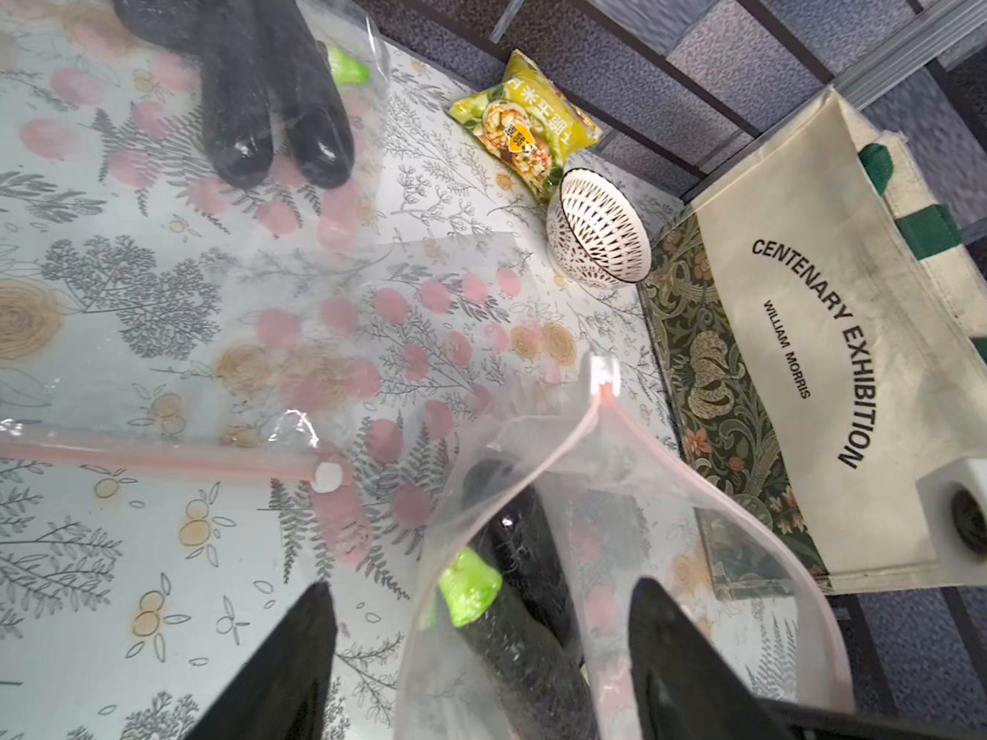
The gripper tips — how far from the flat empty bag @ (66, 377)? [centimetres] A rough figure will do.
Around 24 cm.
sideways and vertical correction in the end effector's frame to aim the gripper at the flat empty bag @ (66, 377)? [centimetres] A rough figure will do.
19 cm to the left / 4 cm down.
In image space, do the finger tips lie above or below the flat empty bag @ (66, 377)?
Below.
